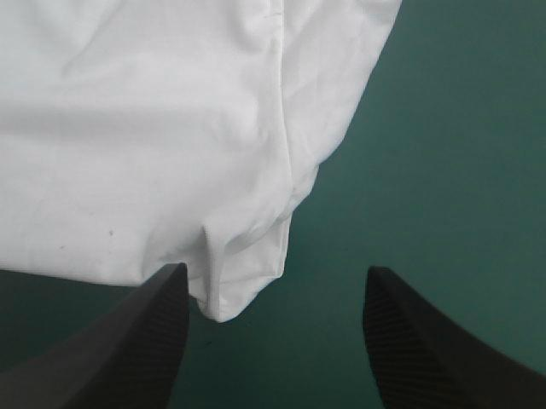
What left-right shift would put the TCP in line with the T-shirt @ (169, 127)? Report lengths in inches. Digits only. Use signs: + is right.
-2.4
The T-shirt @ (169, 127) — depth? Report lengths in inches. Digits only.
9.7
